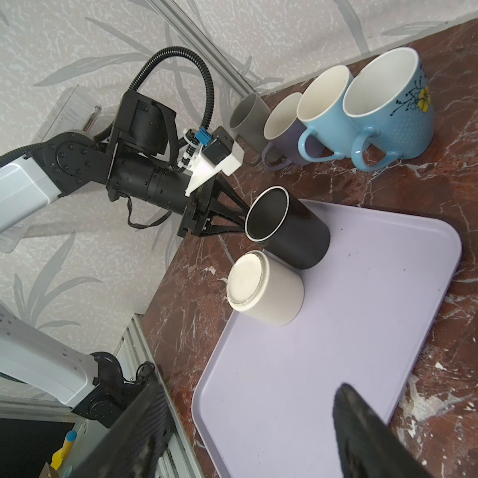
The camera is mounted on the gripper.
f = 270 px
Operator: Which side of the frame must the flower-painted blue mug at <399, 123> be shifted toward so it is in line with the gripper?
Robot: left
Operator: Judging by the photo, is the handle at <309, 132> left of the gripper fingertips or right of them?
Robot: right
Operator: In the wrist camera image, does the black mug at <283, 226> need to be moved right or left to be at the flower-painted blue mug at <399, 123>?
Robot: right
